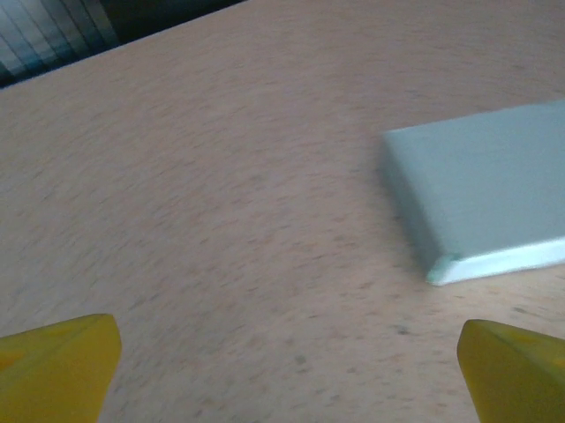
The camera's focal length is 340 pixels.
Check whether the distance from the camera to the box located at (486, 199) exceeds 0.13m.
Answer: Yes.
